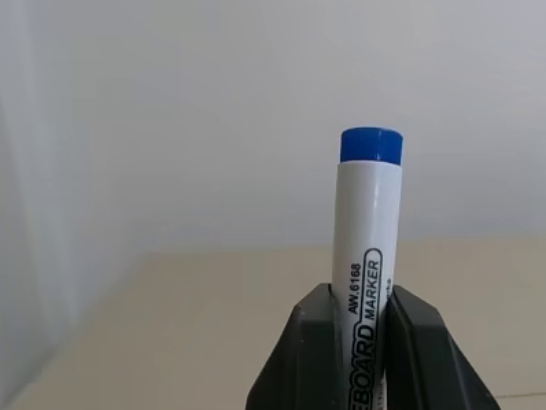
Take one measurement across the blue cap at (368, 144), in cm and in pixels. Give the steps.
Physical span ≈ 1.3 cm
Edges: (342, 143), (401, 147)
Span in the image = √((401 − 342)² + (147 − 143)²) = 59 px
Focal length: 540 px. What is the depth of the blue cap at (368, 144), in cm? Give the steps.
Depth = focal length × physical span ÷ span in the image = 540 × 1.3 ÷ 59 = 11.9 cm
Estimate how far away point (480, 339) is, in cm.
63.7
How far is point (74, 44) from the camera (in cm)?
107.1
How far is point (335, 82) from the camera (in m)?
1.106
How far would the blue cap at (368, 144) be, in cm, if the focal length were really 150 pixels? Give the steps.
Depth = focal length × physical span ÷ span in the image = 150 × 1.3 ÷ 59 = 3.3 cm
